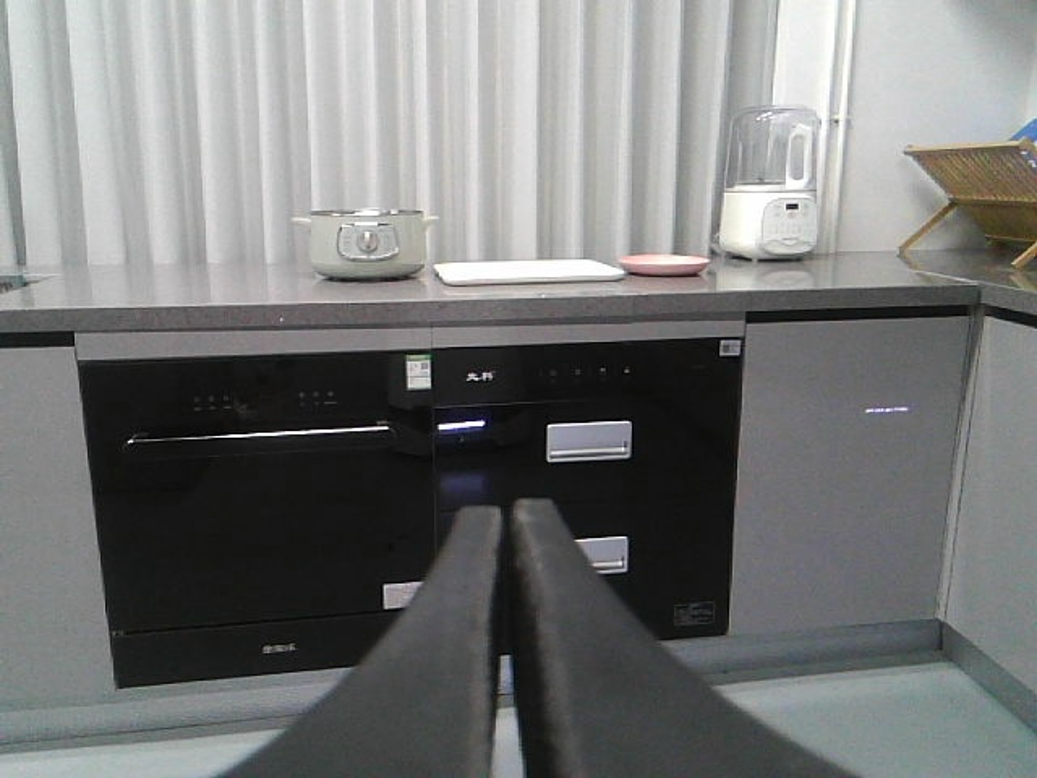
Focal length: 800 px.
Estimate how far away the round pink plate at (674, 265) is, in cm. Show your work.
Actual size ≈ 17.9 cm
Edge pixels: (621, 265), (707, 265)
Size in the image = 707 − 621 = 86 px
Depth = focal length × actual size ÷ size in the image = 800 × 17.9 ÷ 86 = 166.5 cm
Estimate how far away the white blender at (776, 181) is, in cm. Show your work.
Actual size ≈ 20.8 cm
Edge pixels: (727, 181), (814, 182)
Size in the image = √((814 − 727)² + (182 − 181)²) = 87 px
Depth = focal length × actual size ÷ size in the image = 800 × 20.8 ÷ 87 = 191.3 cm
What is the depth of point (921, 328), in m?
1.55
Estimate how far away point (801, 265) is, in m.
1.85
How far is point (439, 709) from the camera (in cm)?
6.8
